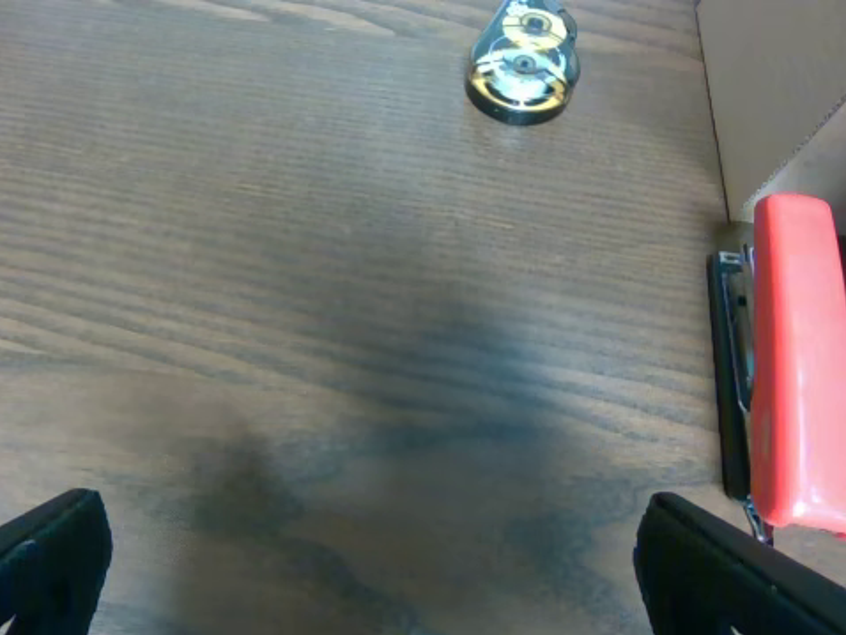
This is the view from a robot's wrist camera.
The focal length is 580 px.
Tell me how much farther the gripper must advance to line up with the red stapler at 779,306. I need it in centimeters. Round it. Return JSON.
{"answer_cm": 8}
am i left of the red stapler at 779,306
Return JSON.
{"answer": true}
